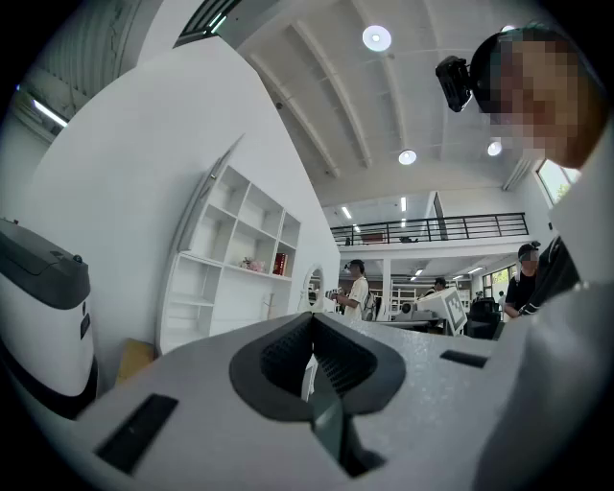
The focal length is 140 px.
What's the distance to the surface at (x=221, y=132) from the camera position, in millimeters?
958 mm
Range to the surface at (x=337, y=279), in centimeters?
294.9 cm
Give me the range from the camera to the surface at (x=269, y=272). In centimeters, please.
111.4 cm
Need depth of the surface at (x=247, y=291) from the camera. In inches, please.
45.8 in
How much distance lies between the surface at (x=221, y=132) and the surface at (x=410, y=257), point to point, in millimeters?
4944 mm
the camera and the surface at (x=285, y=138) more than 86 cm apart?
yes
